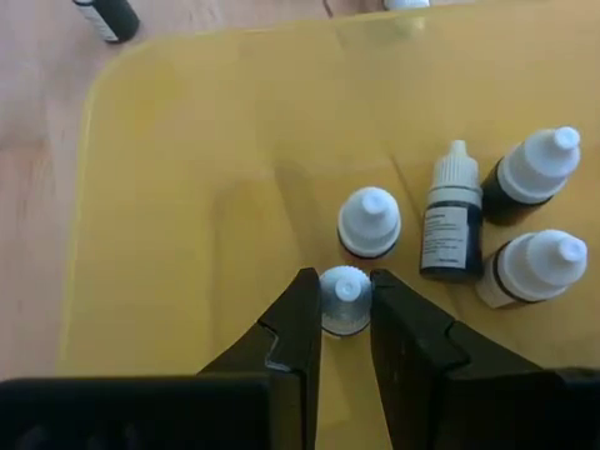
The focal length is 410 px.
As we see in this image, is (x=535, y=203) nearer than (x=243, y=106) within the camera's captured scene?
Yes

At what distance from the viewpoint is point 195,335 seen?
0.142 m

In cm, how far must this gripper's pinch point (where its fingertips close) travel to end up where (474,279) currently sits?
4.3

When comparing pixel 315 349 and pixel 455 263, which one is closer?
pixel 315 349

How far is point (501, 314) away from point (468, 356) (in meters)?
0.081

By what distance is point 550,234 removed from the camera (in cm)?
9.8

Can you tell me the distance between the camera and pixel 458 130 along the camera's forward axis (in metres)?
0.152

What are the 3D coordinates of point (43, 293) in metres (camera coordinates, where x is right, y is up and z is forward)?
(-0.096, -0.025, 0.154)

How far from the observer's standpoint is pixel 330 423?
129 millimetres

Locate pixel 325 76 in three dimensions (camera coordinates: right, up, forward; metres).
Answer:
(0.011, 0.061, 0.166)

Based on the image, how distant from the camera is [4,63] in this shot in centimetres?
18.9

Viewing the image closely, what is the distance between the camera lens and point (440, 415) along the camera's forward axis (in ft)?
0.206

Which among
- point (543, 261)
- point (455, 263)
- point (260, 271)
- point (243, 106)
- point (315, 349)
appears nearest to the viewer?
point (315, 349)

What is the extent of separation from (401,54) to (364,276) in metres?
0.109

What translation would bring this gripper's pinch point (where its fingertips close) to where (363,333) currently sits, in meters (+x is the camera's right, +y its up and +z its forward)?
(0.007, -0.018, 0.026)

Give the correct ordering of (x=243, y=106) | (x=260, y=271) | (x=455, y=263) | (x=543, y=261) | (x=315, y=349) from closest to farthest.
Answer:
(x=315, y=349) → (x=543, y=261) → (x=455, y=263) → (x=260, y=271) → (x=243, y=106)

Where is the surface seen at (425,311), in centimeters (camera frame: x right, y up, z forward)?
(2.5, -1.7, 8.0)

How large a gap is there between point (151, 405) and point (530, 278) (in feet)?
0.314

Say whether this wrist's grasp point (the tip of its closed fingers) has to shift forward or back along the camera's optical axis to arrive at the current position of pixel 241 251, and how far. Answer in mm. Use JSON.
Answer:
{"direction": "forward", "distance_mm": 40}

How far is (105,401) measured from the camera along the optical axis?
0.117 ft

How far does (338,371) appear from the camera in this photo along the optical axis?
0.437ft

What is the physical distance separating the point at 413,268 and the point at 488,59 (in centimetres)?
9.1

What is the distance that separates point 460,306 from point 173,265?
102 millimetres

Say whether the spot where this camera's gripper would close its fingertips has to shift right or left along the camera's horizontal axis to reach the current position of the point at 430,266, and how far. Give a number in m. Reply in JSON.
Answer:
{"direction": "right", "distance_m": 0.026}

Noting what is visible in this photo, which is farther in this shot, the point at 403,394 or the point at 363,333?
the point at 363,333

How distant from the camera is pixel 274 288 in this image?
5.67 inches
